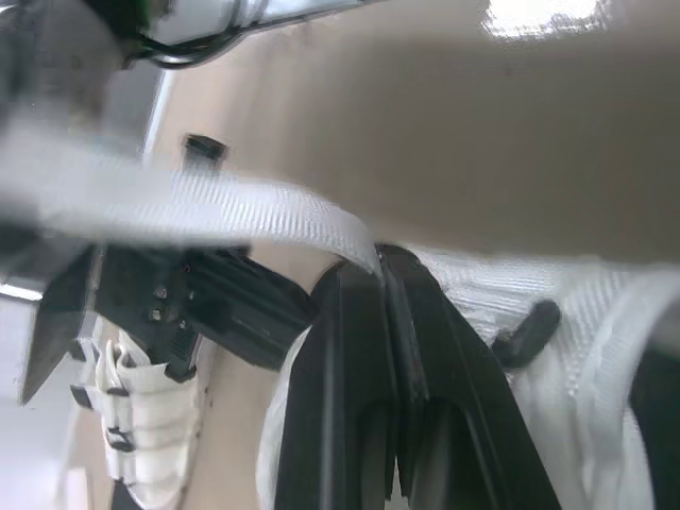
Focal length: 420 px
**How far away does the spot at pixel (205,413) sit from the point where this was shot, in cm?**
Somewhere near 30.6 cm.

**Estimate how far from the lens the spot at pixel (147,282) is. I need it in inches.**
It's about 6.5 in away.

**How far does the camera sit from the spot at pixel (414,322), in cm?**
6.6 cm or so.

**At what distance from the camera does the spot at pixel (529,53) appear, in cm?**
Close to 13.9 cm.

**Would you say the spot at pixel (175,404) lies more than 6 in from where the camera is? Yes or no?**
Yes

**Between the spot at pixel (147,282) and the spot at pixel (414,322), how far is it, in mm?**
About 134 mm.

